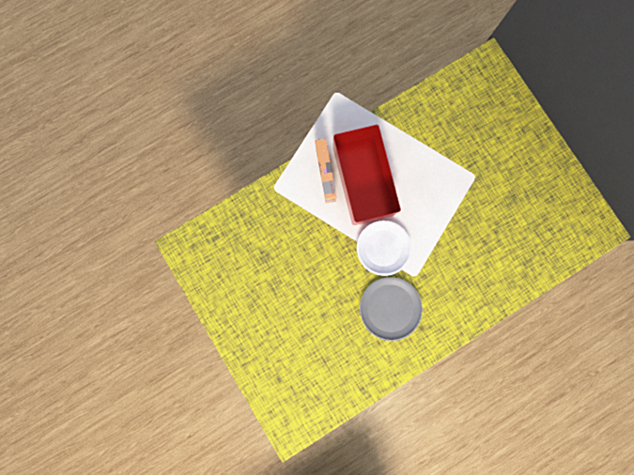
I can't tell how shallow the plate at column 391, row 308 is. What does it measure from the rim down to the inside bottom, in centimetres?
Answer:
0.9
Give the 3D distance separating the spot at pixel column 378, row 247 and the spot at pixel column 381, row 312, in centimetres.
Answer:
16.5
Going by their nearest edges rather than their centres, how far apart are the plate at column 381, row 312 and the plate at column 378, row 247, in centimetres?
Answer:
0.7
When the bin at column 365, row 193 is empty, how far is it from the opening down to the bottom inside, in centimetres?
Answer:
9.3
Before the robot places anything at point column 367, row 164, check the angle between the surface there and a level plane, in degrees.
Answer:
0
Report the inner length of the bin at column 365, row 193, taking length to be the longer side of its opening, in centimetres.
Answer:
21.7
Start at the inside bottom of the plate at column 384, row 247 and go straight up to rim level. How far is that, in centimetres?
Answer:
1.5
